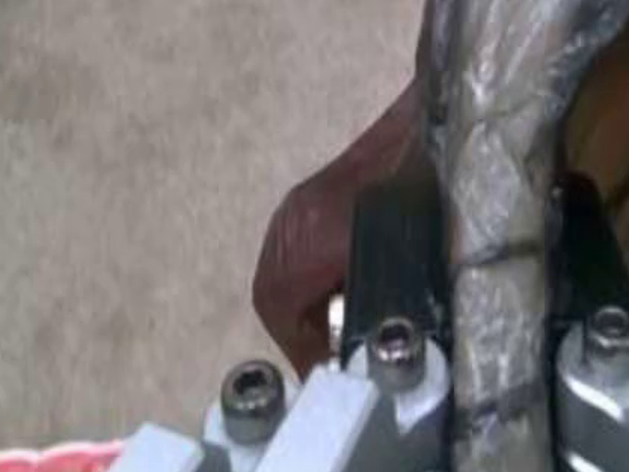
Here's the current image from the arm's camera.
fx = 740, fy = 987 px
Less than 21 centimetres from the camera: is that where the spot at pixel 169,379 is? True or false? False
The spot at pixel 27,361 or the spot at pixel 58,14: which one is farther away from the camera? The spot at pixel 58,14
the depth at the spot at pixel 133,168 in cm? ~58.6 centimetres
closer to camera: the spot at pixel 103,91 or the spot at pixel 189,394? The spot at pixel 189,394
Would the spot at pixel 195,305 be more than 25 centimetres from the camera in this shot? True or false? True
